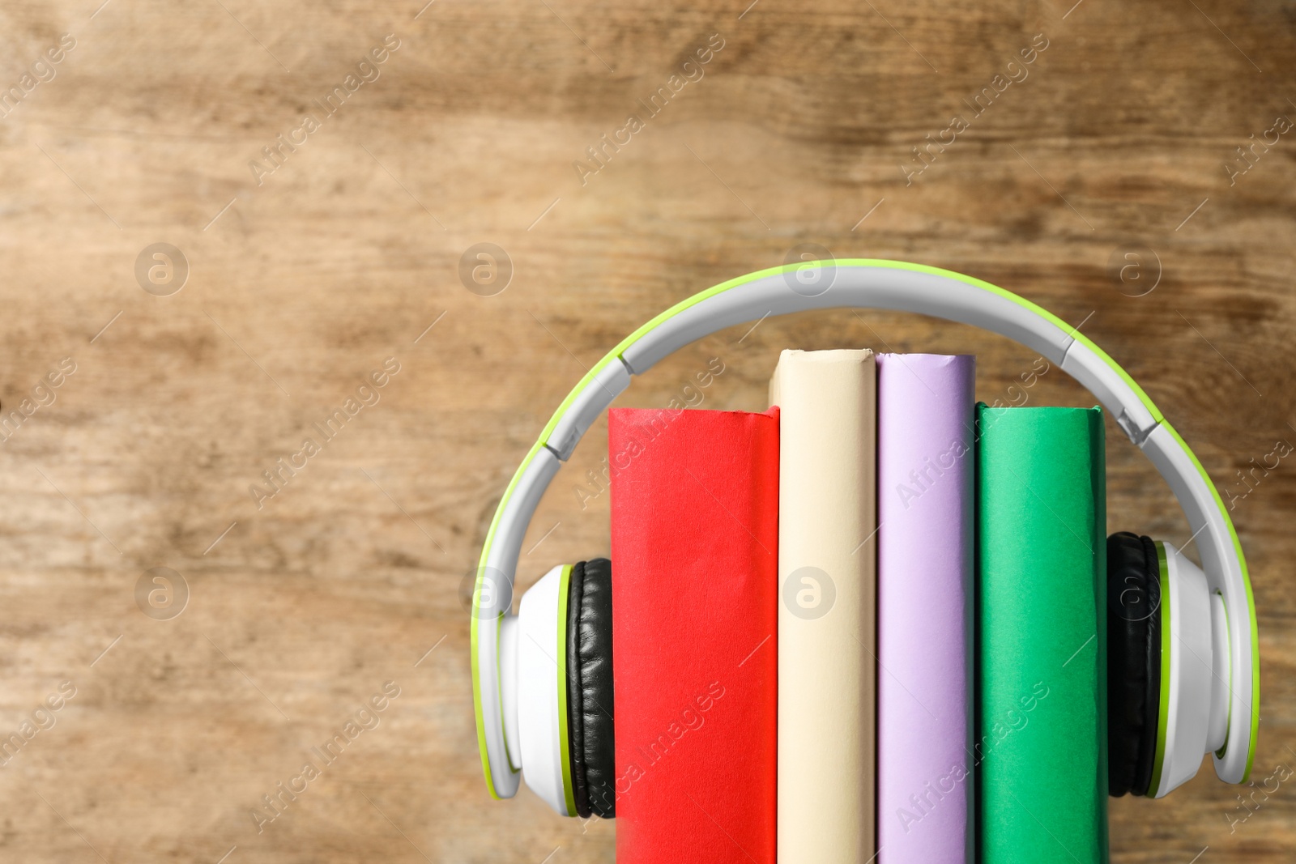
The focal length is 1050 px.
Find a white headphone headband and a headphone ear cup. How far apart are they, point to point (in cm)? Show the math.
White headphone headband: pixel (900, 298), depth ≈ 26.3 cm
Headphone ear cup: pixel (1133, 661), depth ≈ 24.7 cm
Gap in the image plane ≈ 10.1 cm
Depth gap = 26.3 − 24.7 = 1.6 cm
Distance = √(gap in the image plane² + depth gap²) = √(10.1² + 1.6²) = 10.2 cm
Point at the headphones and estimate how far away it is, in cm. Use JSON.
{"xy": [1146, 576], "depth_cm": 25.1}
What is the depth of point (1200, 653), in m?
0.245
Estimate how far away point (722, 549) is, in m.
0.228
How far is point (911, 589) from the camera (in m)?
0.225
